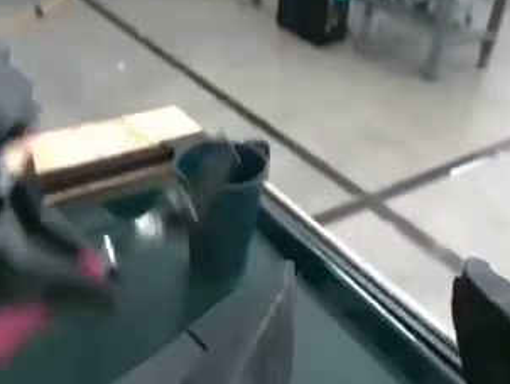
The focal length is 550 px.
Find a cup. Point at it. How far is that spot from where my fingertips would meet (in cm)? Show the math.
Where the fingertips would meet: pixel (387, 293), depth ≈ 10.9 cm
Cup: pixel (223, 166), depth ≈ 51.6 cm
Forward = object depth - fingertip depth = 51.6 - 10.9 = 40.7 cm
Right of the fingertips ≈ -11.5 cm
Down from the fingertips ≈ -4.9 cm
Straight-line distance = sqrt(forward^2 + right^2 + down^2) = sqrt(40.7^2 + (-11.5)^2 + (-4.9)^2) = 42.6 cm
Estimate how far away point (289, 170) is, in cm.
240.2
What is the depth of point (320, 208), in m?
2.180
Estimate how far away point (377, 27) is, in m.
4.068
